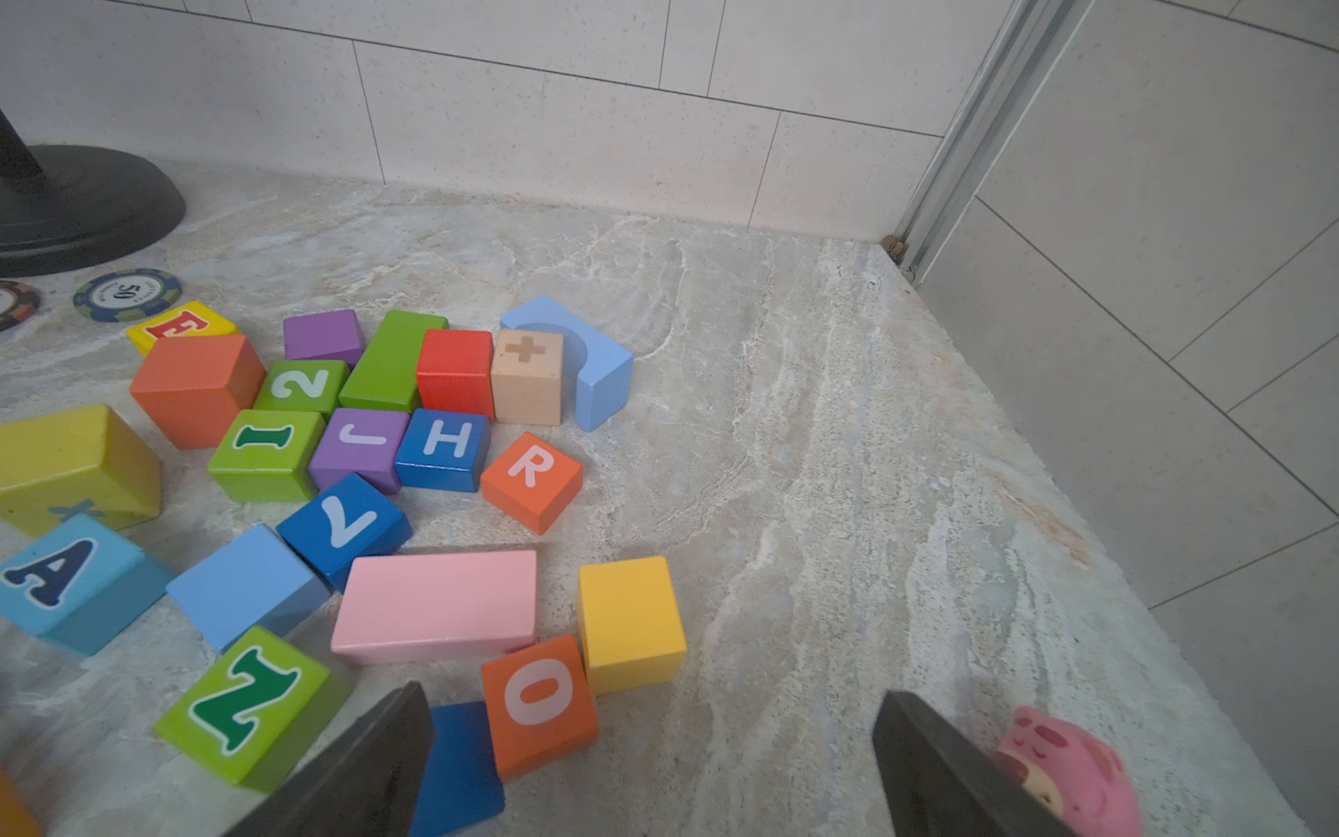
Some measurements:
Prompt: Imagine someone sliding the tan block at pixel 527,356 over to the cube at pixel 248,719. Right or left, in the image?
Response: left

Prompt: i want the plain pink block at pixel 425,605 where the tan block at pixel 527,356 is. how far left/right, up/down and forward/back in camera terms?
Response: right 1.8cm; up 8.6cm; forward 5.9cm

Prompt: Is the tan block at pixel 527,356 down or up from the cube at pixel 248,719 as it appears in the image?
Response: up

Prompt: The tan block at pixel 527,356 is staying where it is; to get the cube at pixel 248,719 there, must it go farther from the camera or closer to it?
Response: farther

